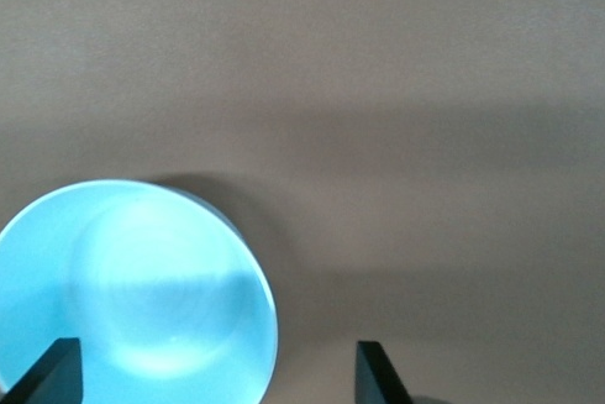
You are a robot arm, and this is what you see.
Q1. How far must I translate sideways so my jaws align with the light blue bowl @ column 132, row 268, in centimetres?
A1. Looks like 4.4 centimetres left.

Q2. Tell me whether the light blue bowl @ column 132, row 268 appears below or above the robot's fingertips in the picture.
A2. The light blue bowl @ column 132, row 268 appears above the robot's fingertips in the picture.

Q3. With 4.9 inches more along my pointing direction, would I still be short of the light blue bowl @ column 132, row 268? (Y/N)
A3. N.

